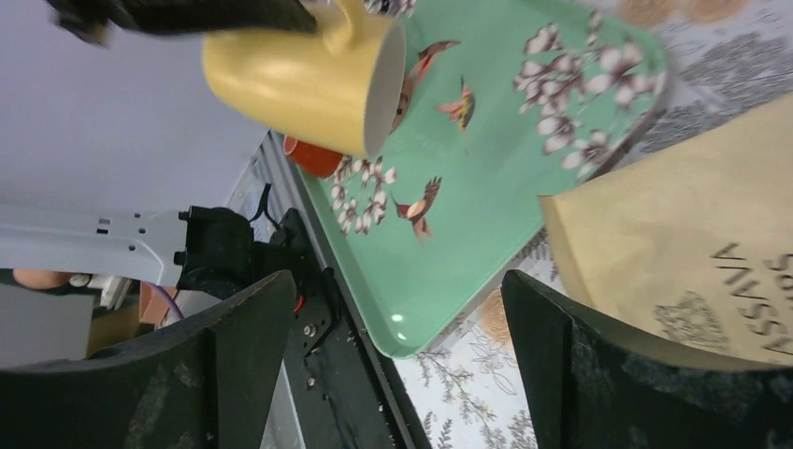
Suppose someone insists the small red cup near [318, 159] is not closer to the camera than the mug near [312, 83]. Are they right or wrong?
right

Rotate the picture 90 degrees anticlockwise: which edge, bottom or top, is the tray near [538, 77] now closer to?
top

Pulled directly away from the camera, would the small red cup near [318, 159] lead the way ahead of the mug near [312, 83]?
yes

